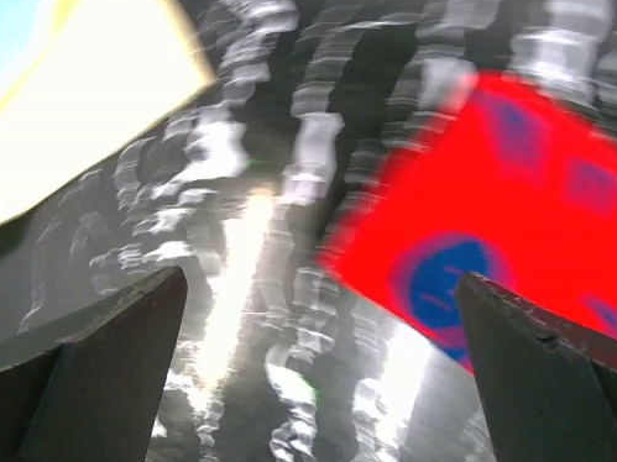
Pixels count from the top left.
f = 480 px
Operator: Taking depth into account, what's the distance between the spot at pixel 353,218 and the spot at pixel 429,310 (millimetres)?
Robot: 65 millimetres
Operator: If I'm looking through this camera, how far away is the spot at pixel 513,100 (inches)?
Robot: 9.8 inches
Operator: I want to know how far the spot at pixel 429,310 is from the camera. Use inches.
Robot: 9.9 inches
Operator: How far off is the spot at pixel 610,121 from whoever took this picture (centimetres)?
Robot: 24.9 centimetres
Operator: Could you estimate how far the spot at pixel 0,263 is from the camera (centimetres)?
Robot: 29.7 centimetres
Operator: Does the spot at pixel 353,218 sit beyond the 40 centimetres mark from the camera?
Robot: no
